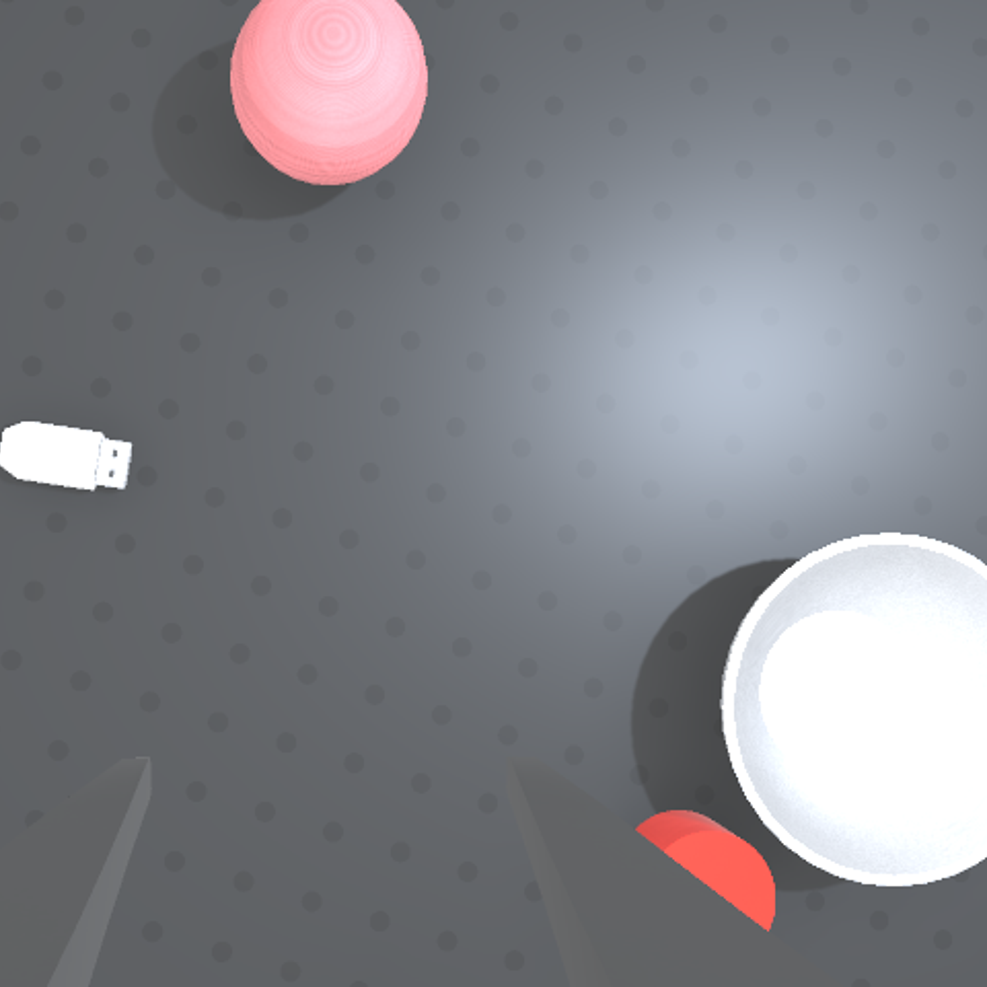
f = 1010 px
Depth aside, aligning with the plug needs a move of 79 millimeters left and 11 millimeters up.
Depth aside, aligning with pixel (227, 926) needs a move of 31 millimeters left and 131 millimeters down.
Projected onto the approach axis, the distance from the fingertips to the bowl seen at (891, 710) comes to 182 millimeters.
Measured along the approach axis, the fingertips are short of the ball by 166 millimeters.
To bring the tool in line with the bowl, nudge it right.
